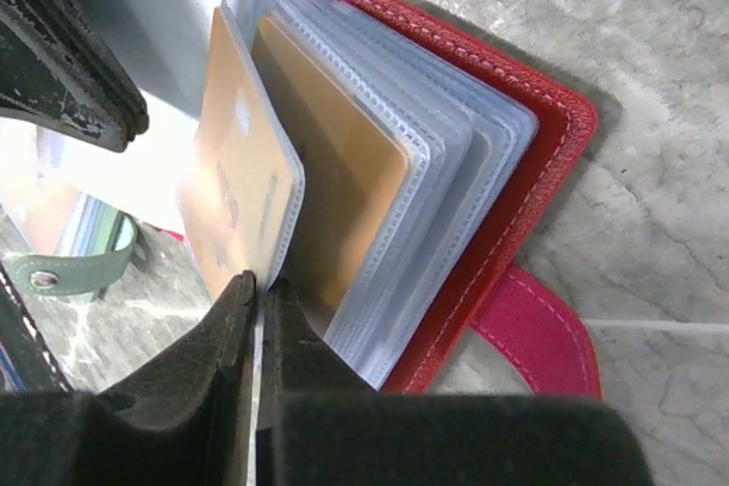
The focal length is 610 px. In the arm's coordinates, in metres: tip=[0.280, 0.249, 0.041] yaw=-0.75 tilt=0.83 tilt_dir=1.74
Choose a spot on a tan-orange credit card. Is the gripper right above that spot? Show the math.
Tan-orange credit card: pixel (354, 160)
Going straight down, the gripper lands at: (337, 248)
Gap right in the picture ≈ 0.026 m
Gap up in the picture ≈ 0.039 m
Picture right, in the arm's axes = (cos(yaw), sin(yaw)) = (cos(-0.75), sin(-0.75)) = (0.732, -0.682)
Picture up, in the arm's axes = (-sin(yaw), cos(yaw)) = (0.682, 0.732)
Move = gap right × picture right + gap up × picture up = 0.026 × (0.732, -0.682) + 0.039 × (0.682, 0.732) = (0.046, 0.011) m
Goal = tip + move = (0.280, 0.249) + (0.046, 0.011) = (0.326, 0.260) m
Distance to move = √(0.046² + 0.011²) = 0.047 m
Lined up (within 0.02 m)? 0.047 ≥ 0.02, so no
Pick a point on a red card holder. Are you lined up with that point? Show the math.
Red card holder: pixel (494, 300)
Going straight down, the gripper lands at: (337, 248)
Gap right in the picture ≈ 0.048 m
Gap up in the picture ≈ 0.003 m
Picture right, in the arm's axes = (cos(yaw), sin(yaw)) = (cos(-0.75), sin(-0.75)) = (0.732, -0.682)
Picture up, in the arm's axes = (-sin(yaw), cos(yaw)) = (0.682, 0.732)
Move = gap right × picture right + gap up × picture up = 0.048 × (0.732, -0.682) + 0.003 × (0.682, 0.732) = (0.037, -0.031) m
Goal = tip + move = (0.280, 0.249) + (0.037, -0.031) = (0.317, 0.218) m
Distance to move = √(0.037² + (-0.031)²) = 0.048 m
Lined up (within 0.02 m)? 0.048 ≥ 0.02, so no
